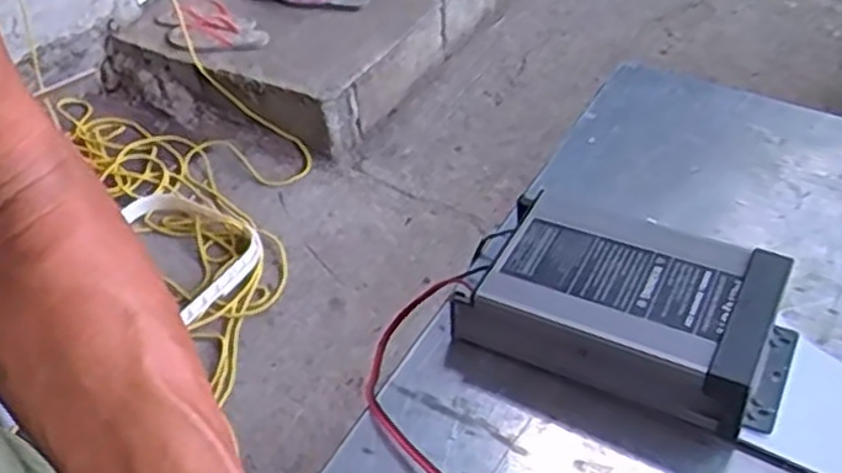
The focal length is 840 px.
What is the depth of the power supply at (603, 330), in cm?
51.7
